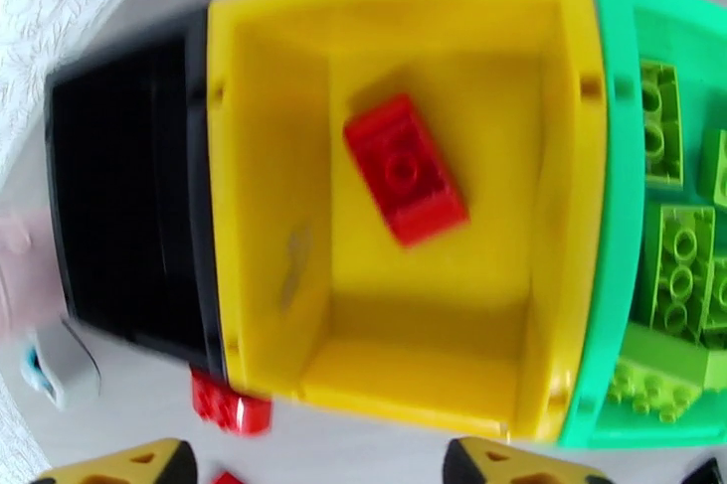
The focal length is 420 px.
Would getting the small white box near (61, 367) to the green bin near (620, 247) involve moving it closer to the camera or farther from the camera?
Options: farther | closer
closer
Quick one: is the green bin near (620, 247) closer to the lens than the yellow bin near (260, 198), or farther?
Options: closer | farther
closer
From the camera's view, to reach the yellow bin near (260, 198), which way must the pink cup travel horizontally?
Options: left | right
right
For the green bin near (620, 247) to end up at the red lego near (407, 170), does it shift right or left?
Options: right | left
left
